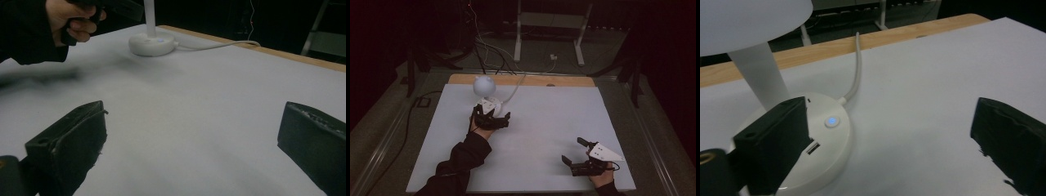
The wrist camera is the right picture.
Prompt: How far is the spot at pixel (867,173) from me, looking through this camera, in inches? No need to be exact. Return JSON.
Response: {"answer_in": 7}

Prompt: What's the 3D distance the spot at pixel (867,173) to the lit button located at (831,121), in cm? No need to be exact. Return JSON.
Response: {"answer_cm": 7}

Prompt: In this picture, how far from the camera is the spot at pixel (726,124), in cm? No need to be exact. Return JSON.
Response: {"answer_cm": 22}

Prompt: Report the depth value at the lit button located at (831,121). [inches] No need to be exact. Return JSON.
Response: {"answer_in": 7}

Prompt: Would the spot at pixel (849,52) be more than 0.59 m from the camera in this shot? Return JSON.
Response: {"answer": false}

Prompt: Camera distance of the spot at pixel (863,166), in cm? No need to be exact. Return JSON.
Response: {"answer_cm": 19}

